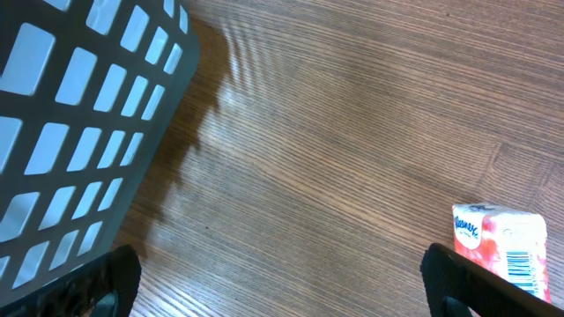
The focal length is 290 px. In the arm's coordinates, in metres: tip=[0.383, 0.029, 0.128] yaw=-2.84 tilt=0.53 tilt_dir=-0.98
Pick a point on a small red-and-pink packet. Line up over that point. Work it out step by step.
Small red-and-pink packet: pixel (500, 232)
Where the gripper would land: (310, 209)
Gap right in the picture ~ 0.113 m
Gap up in the picture ~ -0.004 m
Picture right, in the arm's axes = (cos(yaw), sin(yaw)) = (cos(-2.84), sin(-2.84)) = (-0.955, -0.297)
Picture up, in the arm's axes = (-sin(yaw), cos(yaw)) = (0.297, -0.955)
Move = gap right * picture right + gap up * picture up = 0.113 * (-0.955, -0.297) + (-0.004) * (0.297, -0.955) = (-0.109, -0.030) m
Target = tip + move = (0.383, 0.029) + (-0.109, -0.030) = (0.274, -0.001) m
Length of the move = sqrt((-0.109)**2 + (-0.030)**2) = 0.113 m
Already lined up (within 0.02 m)? 0.113 >= 0.02, so no
